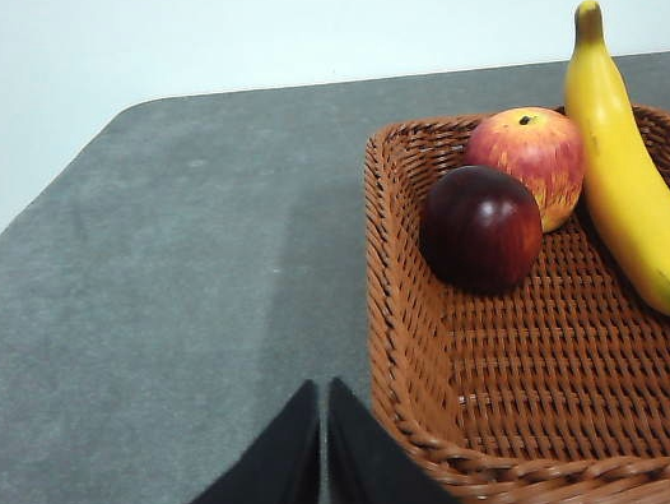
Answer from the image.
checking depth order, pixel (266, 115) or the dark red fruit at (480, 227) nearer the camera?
It's the dark red fruit at (480, 227).
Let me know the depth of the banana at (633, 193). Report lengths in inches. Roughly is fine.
About 12 in from the camera.
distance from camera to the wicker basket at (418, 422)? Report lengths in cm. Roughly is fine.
Approximately 18 cm.
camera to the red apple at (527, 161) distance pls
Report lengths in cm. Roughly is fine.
I'd say 32 cm.
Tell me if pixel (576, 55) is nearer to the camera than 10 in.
no
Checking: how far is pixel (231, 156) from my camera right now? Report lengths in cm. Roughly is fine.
It's 54 cm away.
